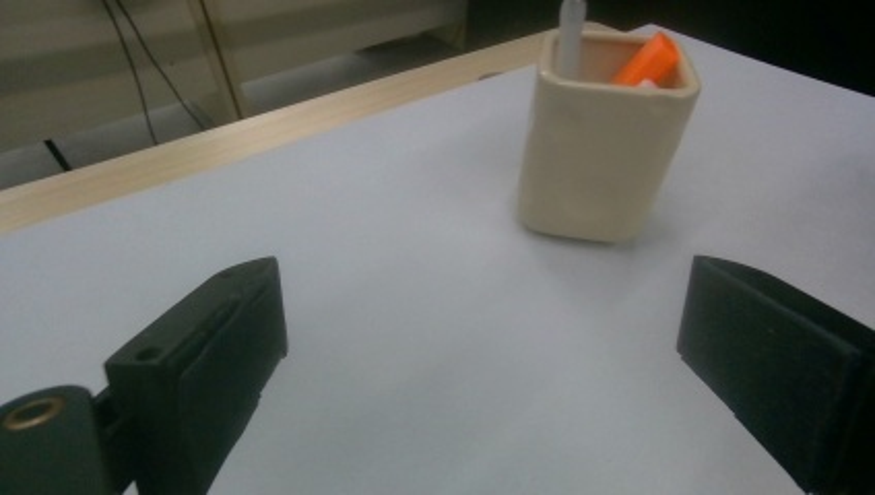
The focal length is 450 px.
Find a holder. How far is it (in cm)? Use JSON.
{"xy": [603, 139], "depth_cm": 23.6}
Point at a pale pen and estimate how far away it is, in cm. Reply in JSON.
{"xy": [572, 34], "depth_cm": 21.4}
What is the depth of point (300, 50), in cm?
146.9
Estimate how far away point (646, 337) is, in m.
0.244
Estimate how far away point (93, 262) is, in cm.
28.0
